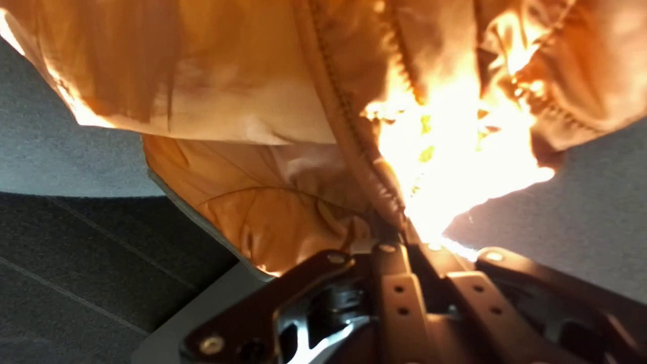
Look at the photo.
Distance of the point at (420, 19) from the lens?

10.9 centimetres

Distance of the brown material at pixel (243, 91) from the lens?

14.3 centimetres

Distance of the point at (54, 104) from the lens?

26.2 centimetres

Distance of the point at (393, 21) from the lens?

10.9 centimetres

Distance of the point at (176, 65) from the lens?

14.3 centimetres

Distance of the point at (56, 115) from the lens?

26.4 centimetres

